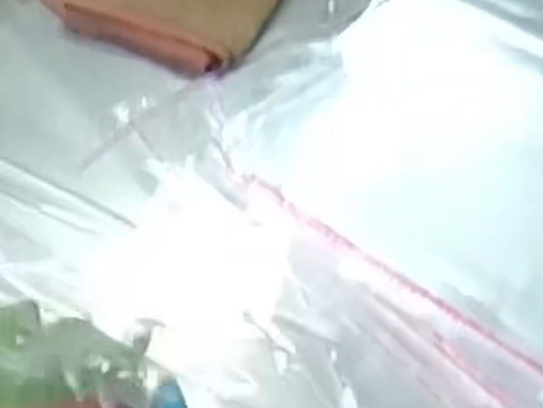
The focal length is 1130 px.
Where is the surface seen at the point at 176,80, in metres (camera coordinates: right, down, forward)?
(-0.050, -0.066, 0.599)

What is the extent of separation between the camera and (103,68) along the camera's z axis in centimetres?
60.4

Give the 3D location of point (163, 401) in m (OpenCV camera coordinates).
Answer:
(-0.043, 0.078, 0.448)

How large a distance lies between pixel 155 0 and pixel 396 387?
238 mm

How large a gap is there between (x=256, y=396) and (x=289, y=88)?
17.2cm

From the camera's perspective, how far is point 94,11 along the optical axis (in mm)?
600

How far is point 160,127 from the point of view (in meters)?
0.57

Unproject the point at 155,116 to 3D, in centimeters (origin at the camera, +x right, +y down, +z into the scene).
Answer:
(-6.0, -4.5, 58.0)

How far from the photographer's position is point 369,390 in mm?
514

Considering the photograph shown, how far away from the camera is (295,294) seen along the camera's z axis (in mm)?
530

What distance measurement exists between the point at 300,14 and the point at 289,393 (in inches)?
8.75

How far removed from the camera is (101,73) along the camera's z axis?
1.976 ft

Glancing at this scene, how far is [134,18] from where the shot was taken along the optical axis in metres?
0.60

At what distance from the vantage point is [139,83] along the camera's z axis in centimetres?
59.6

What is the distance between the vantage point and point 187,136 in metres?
0.57
